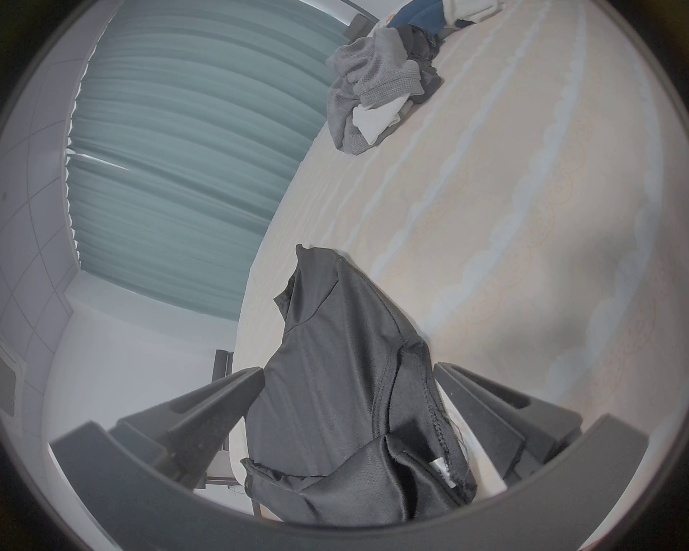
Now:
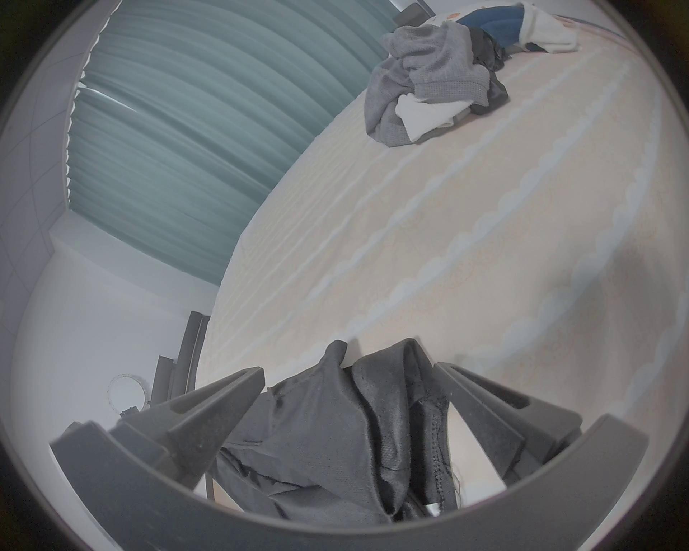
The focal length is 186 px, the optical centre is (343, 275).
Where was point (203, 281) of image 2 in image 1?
[223, 319]
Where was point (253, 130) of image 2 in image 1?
[243, 169]
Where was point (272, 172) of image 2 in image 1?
[269, 204]
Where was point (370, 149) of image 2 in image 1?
[343, 161]
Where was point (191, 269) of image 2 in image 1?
[210, 310]
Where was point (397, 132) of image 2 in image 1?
[358, 141]
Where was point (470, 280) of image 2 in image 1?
[427, 238]
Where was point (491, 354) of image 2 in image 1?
[456, 293]
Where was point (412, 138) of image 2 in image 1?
[370, 141]
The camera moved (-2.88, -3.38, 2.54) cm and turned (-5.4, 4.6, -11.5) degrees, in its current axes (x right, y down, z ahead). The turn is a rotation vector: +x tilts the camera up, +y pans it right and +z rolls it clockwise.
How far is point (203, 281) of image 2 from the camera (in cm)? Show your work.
In image 1: (223, 319)
Lens distortion: too large to triangulate
Depth ≈ 214.2 cm
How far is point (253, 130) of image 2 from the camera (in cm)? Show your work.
In image 1: (243, 169)
Lens distortion: too large to triangulate
Depth ≈ 103.7 cm
